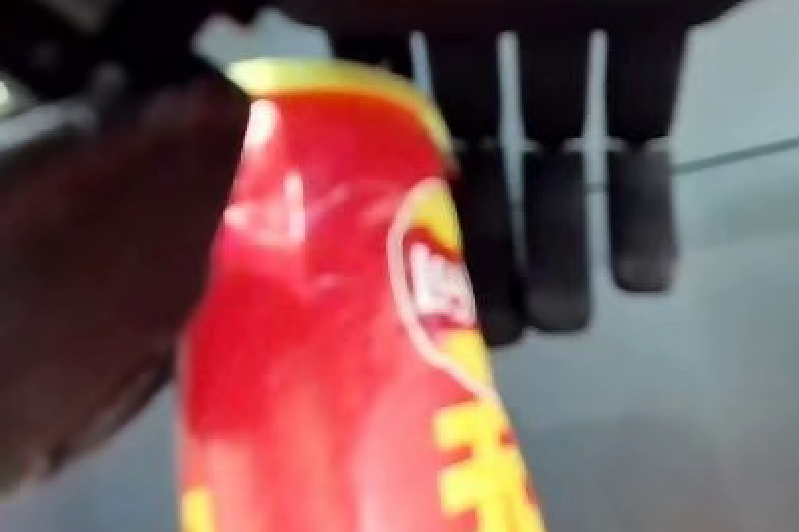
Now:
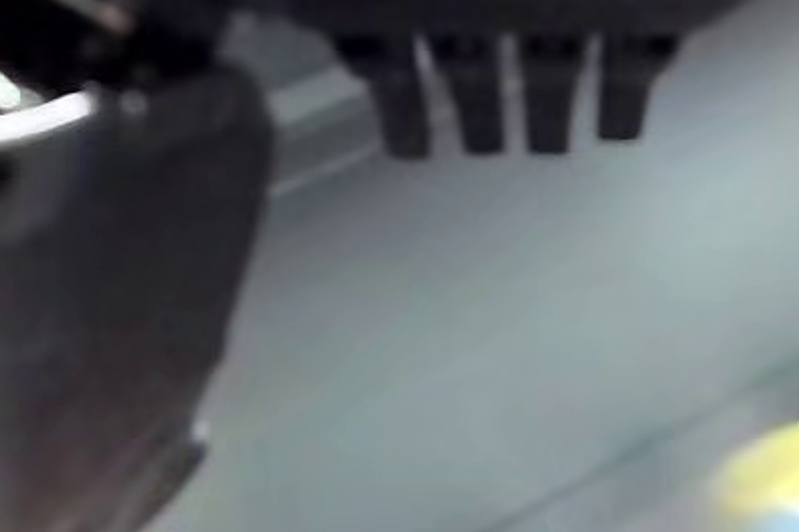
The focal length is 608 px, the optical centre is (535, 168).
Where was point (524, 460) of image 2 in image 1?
hidden
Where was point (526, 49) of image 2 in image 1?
on the gripper
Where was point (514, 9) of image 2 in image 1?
on the gripper
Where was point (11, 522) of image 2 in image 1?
on the gripper
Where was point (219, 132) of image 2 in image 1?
on the gripper
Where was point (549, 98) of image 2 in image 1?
on the gripper
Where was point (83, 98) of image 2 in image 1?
moved
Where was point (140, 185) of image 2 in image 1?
on the gripper
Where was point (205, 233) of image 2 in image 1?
on the gripper
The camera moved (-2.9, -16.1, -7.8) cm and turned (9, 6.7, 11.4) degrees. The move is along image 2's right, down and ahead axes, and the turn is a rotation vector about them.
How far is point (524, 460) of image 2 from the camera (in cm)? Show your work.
Match in image 1: hidden, so can't triangulate
Estimated depth ≈ 35.8 cm
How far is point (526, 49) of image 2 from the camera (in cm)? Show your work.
Match in image 1: it moves with the camera, so can't triangulate
Estimated depth ≈ 9.1 cm
